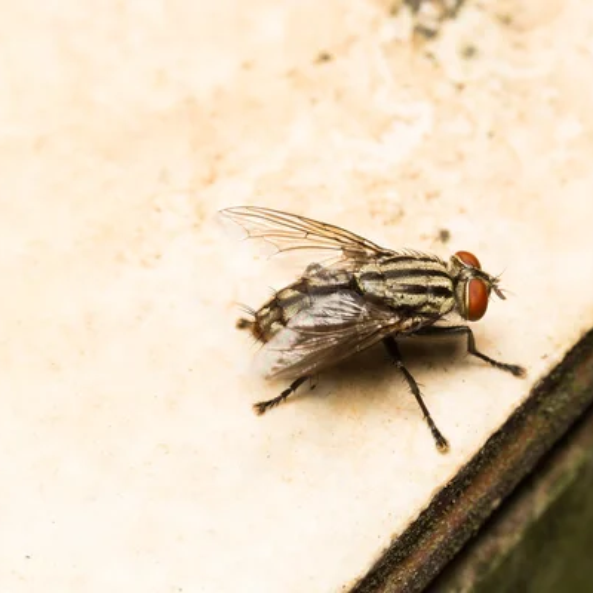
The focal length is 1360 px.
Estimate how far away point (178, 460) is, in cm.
5.5
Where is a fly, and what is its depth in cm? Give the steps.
Location: (358, 301)
Opposite edges: (242, 319), (503, 298)
Apparent size = √((503 − 242)² + (319 − 298)²) = 262 px
Real size ≈ 1.1 cm
Depth = focal length × real size / apparent size = 1360 × 1.1 / 262 = 5.7 cm
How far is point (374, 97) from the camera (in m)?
0.066
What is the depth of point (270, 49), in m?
0.067
